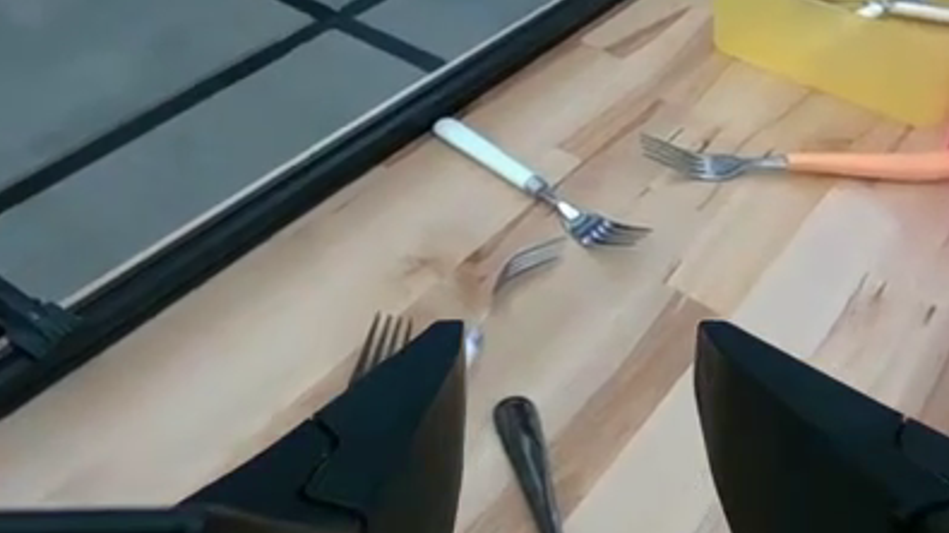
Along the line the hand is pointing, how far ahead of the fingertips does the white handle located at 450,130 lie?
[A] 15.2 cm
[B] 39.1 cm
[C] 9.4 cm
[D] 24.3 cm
B
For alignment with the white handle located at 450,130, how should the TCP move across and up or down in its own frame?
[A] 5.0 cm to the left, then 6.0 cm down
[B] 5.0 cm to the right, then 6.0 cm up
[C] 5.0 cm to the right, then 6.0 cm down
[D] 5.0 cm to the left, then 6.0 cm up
A
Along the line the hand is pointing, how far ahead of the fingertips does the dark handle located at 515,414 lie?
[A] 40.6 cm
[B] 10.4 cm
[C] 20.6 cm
C
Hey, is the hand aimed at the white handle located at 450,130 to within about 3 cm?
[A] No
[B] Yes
A
